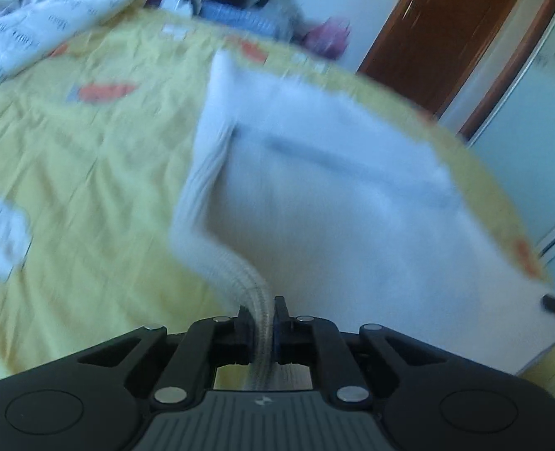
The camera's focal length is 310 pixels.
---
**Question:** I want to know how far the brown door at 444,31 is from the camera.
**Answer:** Approx. 1.92 meters.

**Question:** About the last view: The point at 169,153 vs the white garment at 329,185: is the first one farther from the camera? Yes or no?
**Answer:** No.

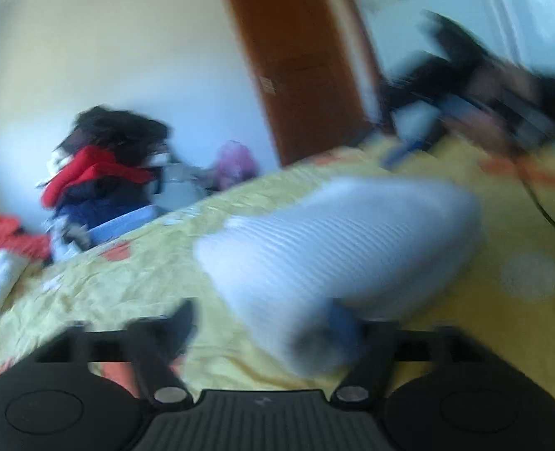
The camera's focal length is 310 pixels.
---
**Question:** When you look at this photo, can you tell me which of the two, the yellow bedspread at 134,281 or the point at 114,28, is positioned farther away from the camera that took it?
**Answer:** The point at 114,28.

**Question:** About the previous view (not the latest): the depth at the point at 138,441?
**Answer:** Approx. 0.04 meters.

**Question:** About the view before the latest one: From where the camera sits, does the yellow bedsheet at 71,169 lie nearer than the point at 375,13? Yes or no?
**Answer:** Yes.

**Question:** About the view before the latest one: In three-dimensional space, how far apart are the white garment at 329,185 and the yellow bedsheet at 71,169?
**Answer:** Approx. 0.26 meters.

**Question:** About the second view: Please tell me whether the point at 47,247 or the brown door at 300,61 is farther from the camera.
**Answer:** The brown door at 300,61.

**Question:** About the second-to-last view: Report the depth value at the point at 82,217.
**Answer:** Approx. 0.20 meters.

